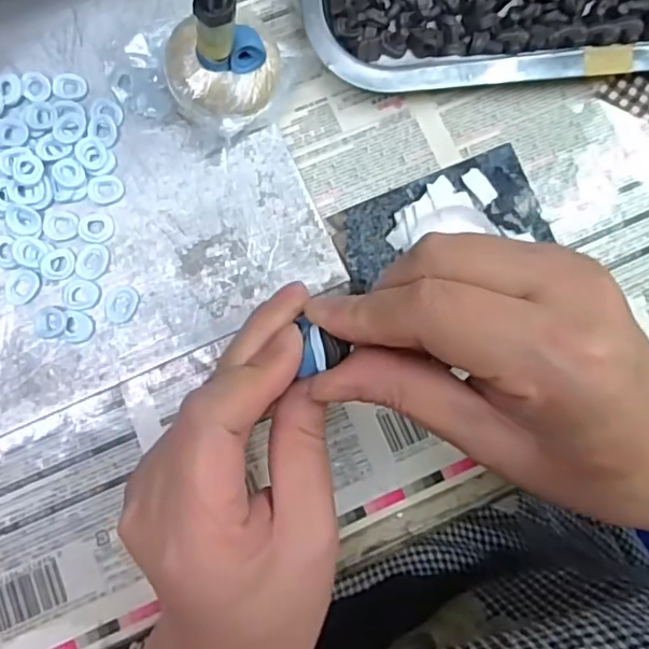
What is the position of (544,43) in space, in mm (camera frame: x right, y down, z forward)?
(110, -147, 322)

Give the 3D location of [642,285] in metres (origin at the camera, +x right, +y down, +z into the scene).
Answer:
(0.153, -0.026, 0.346)

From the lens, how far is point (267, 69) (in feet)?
1.09

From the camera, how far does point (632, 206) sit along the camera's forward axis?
1.137 ft

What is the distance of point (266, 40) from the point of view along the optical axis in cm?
32.9

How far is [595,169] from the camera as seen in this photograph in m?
0.34

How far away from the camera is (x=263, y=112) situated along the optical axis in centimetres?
33.9

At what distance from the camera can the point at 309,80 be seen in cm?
33.5

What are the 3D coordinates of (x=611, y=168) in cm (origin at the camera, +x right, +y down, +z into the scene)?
(14.6, -8.7, 34.7)

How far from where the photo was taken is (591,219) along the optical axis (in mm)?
343

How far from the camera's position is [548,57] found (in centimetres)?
31.9

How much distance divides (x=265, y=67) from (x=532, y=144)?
148 mm

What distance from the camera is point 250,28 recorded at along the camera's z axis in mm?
326
